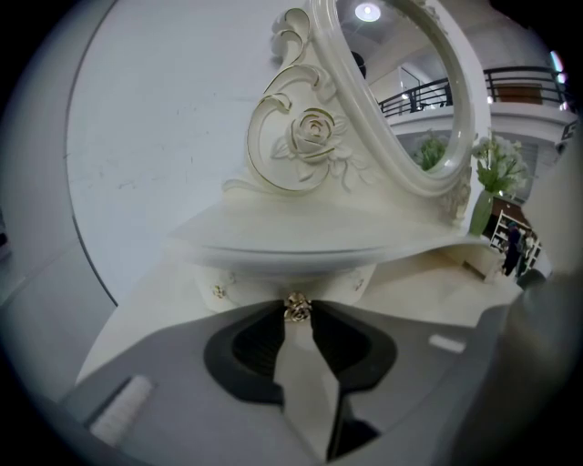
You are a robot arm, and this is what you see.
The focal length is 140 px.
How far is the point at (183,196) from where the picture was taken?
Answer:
about 6.7 inches
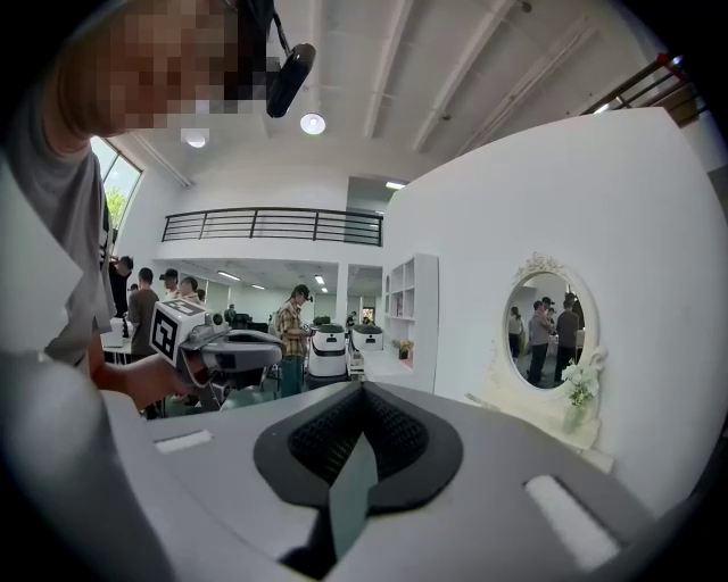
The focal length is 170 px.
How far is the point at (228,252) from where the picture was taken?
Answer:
about 127.3 inches
